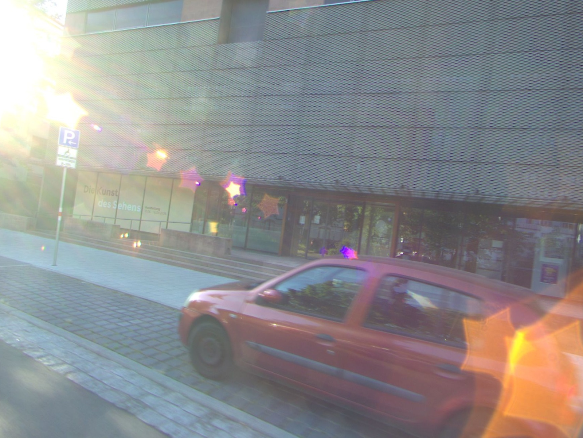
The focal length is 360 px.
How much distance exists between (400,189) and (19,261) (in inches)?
409

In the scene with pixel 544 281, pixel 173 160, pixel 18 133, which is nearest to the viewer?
pixel 544 281

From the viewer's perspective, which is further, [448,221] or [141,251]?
[448,221]

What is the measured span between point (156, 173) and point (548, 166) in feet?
45.9

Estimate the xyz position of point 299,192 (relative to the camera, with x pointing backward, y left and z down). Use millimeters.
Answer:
(-14777, -307, -1033)

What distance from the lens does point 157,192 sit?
54.9 ft

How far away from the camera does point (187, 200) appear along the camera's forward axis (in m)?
16.1

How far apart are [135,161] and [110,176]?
2543mm

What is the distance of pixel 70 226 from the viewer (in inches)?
585

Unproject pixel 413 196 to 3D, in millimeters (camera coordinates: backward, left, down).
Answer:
(-11998, -3969, -700)

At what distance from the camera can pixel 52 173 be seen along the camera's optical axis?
1849cm

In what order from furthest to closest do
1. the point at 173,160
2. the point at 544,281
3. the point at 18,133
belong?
1. the point at 18,133
2. the point at 173,160
3. the point at 544,281

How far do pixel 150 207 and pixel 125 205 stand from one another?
5.15ft

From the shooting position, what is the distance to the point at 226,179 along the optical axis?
13752mm

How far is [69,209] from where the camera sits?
18506mm

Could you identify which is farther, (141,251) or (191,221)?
(191,221)

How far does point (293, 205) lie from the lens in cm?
1428

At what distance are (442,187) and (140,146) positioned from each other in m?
12.8

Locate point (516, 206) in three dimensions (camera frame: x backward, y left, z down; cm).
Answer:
(-1134, -687, -36)

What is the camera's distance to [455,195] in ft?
35.3

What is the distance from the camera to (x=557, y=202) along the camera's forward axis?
31.9 feet

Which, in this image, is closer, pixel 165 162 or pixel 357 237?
pixel 357 237

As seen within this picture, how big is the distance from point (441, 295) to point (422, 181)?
999 cm
